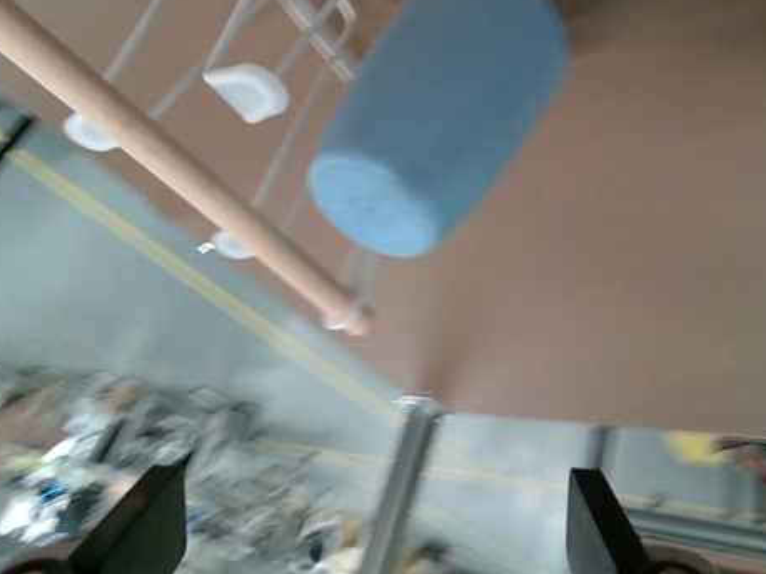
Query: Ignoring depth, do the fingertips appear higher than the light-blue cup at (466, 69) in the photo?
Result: No.
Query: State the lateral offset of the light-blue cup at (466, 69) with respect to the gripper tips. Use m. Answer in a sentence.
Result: To line the gripper up with the light-blue cup at (466, 69), it needs to move 0.026 m to the right.
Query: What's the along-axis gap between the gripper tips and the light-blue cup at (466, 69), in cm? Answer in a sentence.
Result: In the gripper's forward direction, the gap from the tips to the light-blue cup at (466, 69) measures 7.0 cm.
